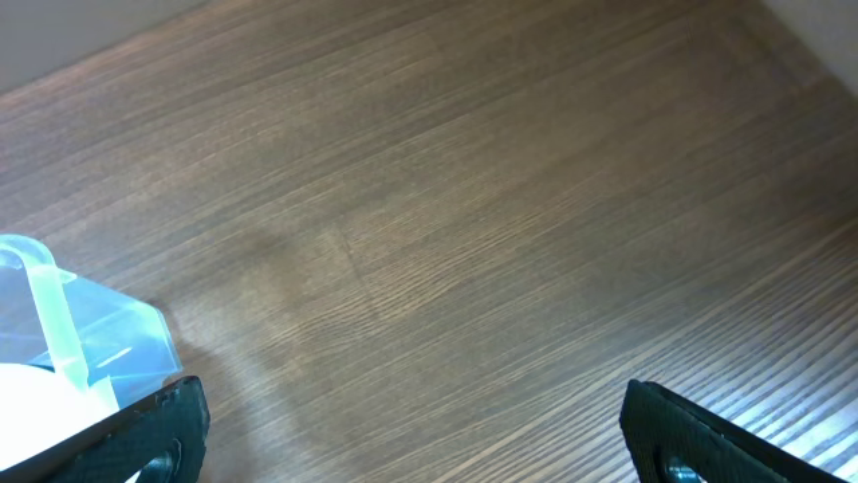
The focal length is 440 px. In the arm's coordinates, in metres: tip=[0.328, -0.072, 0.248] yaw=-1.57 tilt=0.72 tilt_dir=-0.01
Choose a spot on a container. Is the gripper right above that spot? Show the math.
Container: pixel (78, 329)
Going straight down, the gripper lands at: (424, 379)
Gap right in the picture ≈ -0.202 m
Gap up in the picture ≈ 0.028 m
Picture right, in the arm's axes = (cos(yaw), sin(yaw)) = (cos(-1.57), sin(-1.57)) = (0.001, -1.000)
Picture up, in the arm's axes = (-sin(yaw), cos(yaw)) = (1.000, 0.001)
Move = gap right * picture right + gap up * picture up = -0.202 * (0.001, -1.000) + 0.028 * (1.000, 0.001) = (0.028, 0.202) m
Target = tip + move = (0.328, -0.072) + (0.028, 0.202) = (0.356, 0.130) m
Length of the move = sqrt(0.028^2 + 0.202^2) = 0.204 m
Lined up (within 0.02 m)? 0.204 >= 0.02, so no
